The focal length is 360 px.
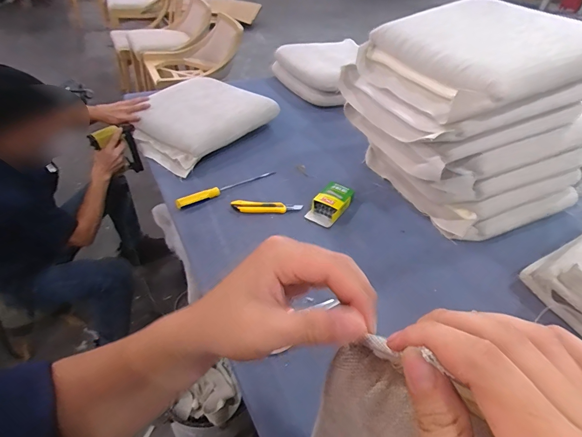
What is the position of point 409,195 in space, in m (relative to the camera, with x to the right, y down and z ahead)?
(0.347, -0.068, 1.053)

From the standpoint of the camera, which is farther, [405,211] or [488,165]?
[405,211]

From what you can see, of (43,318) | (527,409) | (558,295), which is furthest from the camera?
(43,318)

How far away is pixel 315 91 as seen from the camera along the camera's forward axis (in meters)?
1.514

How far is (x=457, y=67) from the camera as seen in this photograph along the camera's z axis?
2.499ft

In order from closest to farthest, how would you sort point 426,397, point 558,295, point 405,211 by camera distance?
point 426,397 < point 558,295 < point 405,211

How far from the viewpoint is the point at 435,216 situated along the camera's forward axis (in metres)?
0.963

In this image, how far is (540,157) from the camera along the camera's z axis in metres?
0.872

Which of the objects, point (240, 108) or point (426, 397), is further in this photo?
point (240, 108)

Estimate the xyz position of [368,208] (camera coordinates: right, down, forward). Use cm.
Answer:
(21.7, -2.9, 100.1)

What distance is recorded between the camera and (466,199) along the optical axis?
0.875 metres

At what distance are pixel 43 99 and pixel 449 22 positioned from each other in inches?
44.88

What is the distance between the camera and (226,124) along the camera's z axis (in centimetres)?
114.4

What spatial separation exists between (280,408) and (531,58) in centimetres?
81.7

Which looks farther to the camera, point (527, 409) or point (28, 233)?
point (28, 233)

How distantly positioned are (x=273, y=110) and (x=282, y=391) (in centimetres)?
95.0

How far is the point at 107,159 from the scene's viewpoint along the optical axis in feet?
4.051

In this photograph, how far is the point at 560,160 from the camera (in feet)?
2.975

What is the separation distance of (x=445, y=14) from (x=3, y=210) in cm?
154.9

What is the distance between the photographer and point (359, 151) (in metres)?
1.268

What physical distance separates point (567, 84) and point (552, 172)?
0.888 feet

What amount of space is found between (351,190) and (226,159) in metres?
0.385

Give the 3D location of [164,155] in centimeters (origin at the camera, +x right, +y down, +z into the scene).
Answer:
(-40.8, -20.4, 115.6)
